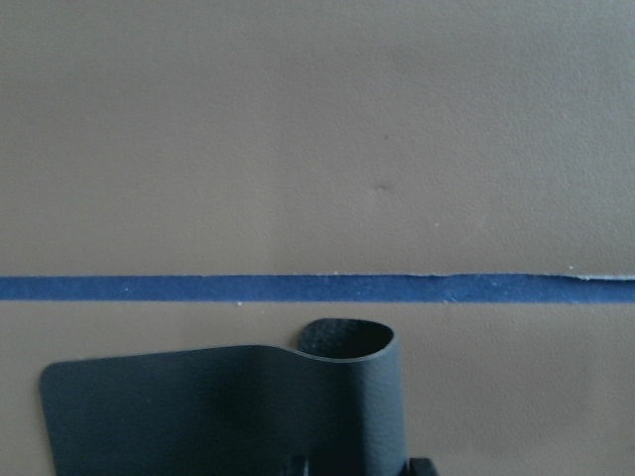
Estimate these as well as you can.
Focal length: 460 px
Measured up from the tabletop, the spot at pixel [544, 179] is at 0 centimeters.
